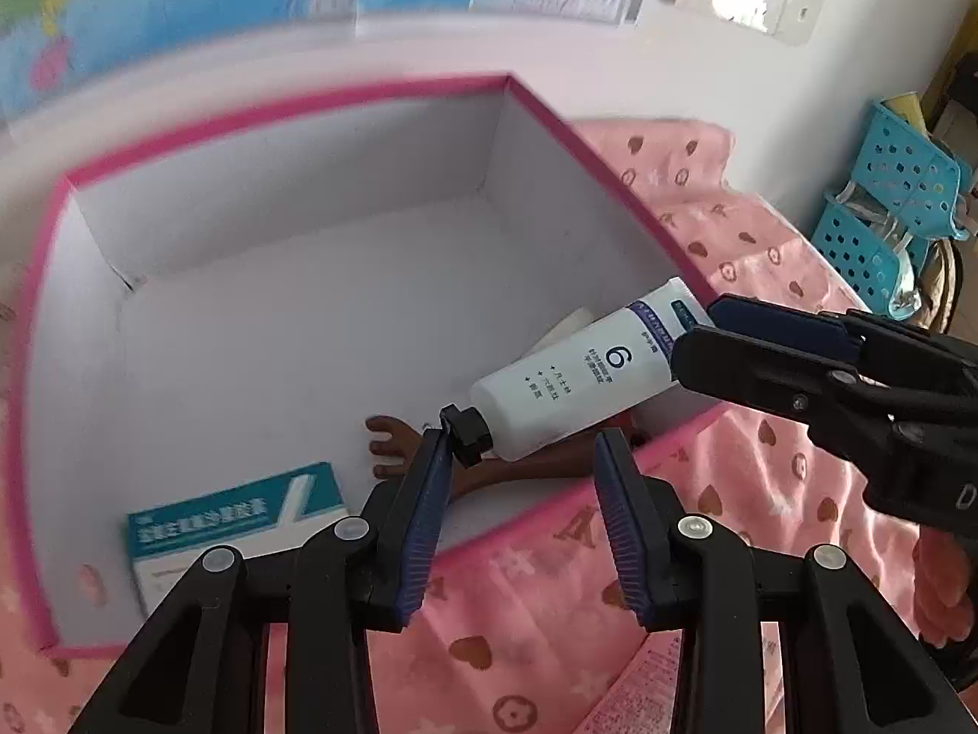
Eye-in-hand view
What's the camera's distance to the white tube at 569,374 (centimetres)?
12.7 centimetres.
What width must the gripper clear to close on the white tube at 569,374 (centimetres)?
2.8 centimetres.
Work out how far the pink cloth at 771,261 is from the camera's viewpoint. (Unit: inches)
15.5 inches.
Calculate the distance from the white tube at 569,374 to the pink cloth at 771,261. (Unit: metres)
0.354 metres.
